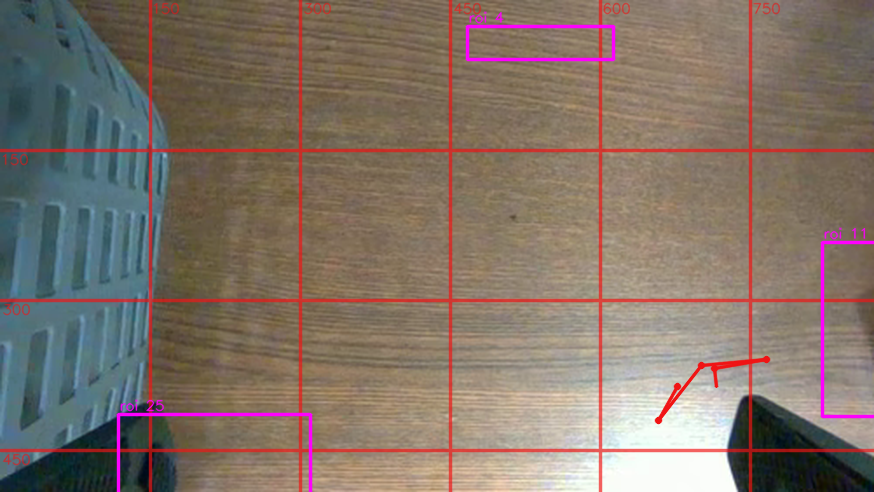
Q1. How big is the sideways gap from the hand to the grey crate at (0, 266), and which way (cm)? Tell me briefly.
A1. For the grey crate at (0, 266): 11.2 cm left.

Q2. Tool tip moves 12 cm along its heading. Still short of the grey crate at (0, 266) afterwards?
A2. no

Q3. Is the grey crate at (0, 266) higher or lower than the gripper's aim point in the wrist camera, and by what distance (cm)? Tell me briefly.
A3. Just 0.3 cm up.

